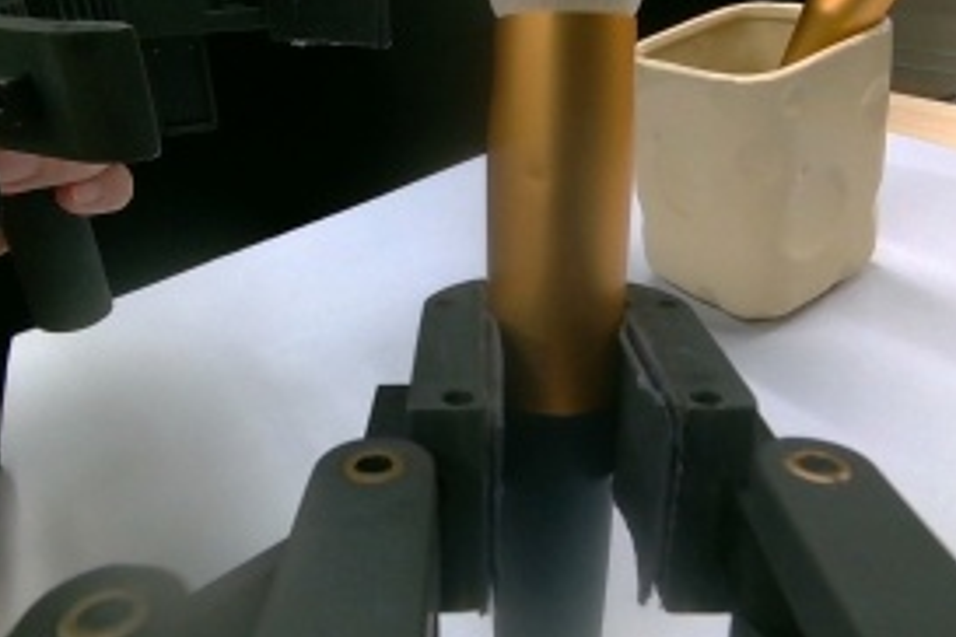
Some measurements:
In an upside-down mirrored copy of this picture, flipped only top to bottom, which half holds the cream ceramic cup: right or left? right
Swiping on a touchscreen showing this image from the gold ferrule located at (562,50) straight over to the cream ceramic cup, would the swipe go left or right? right
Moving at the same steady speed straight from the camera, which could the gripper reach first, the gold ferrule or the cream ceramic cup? the gold ferrule
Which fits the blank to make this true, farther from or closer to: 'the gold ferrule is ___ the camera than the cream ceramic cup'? closer to
